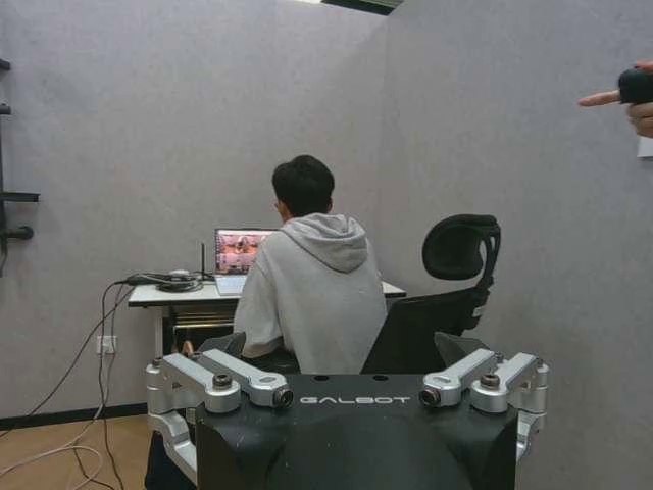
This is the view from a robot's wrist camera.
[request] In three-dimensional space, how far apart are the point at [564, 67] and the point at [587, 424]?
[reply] ~1.0 metres
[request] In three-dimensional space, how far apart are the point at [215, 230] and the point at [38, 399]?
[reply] ~1.2 metres
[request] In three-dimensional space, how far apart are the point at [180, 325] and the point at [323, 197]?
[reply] ~0.8 metres
